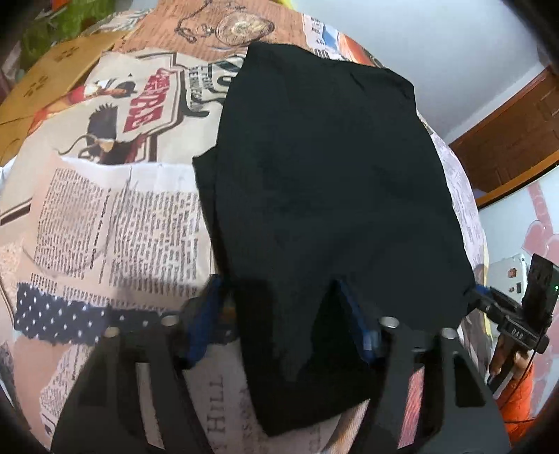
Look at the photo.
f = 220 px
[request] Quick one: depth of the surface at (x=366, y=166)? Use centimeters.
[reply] 17.4 centimeters
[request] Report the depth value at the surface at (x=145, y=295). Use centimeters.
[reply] 10.0 centimeters
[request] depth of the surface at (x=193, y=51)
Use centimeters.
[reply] 27.6 centimeters
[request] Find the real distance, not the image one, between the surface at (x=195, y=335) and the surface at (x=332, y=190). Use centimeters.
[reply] 12.7 centimeters
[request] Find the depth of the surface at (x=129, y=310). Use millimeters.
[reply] 93 millimeters
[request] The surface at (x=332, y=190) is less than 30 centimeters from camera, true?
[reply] Yes
